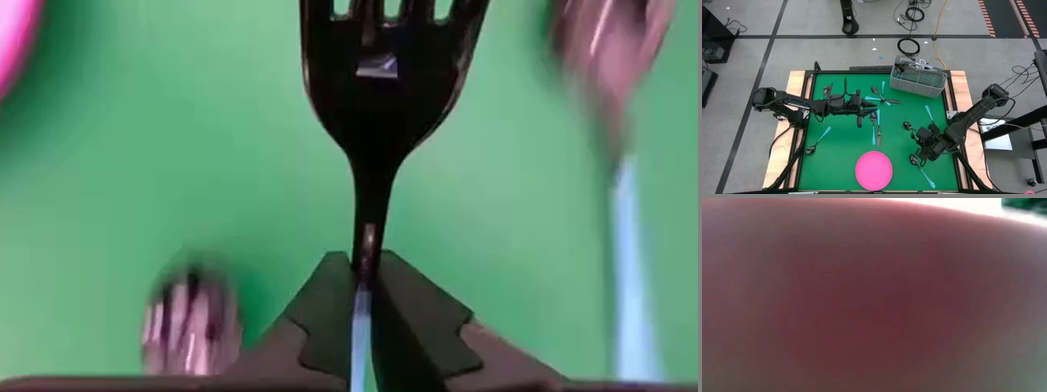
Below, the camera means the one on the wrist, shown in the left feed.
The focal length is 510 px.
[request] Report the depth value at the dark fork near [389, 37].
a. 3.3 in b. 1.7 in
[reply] a.
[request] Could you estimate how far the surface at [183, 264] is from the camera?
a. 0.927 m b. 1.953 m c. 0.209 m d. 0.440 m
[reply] c.
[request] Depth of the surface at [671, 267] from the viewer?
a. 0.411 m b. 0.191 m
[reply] b.
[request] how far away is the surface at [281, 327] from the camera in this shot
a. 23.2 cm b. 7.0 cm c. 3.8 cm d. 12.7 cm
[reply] b.
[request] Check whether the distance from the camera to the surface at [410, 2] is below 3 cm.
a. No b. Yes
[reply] a.
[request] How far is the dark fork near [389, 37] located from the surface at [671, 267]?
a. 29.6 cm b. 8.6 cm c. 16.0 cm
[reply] c.
